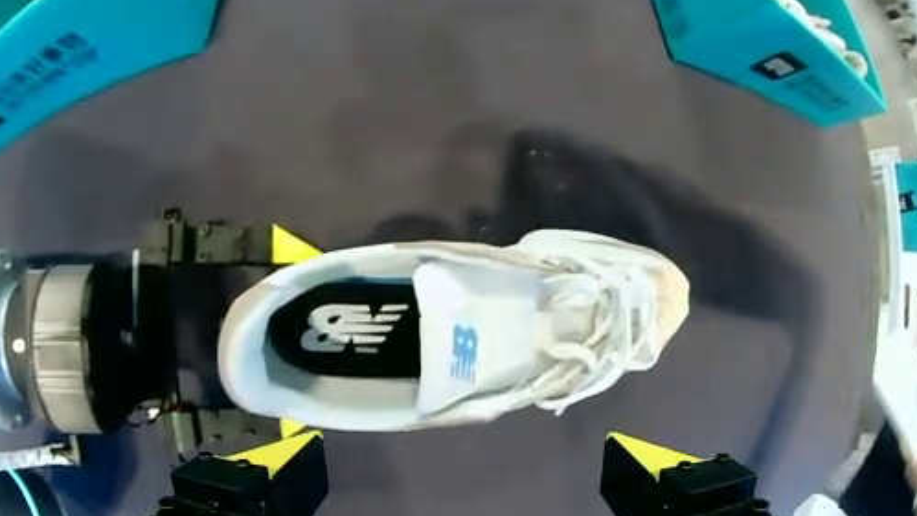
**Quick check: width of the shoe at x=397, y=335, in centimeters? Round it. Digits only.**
8

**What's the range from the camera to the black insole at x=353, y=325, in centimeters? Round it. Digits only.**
21

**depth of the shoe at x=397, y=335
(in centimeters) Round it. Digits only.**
22

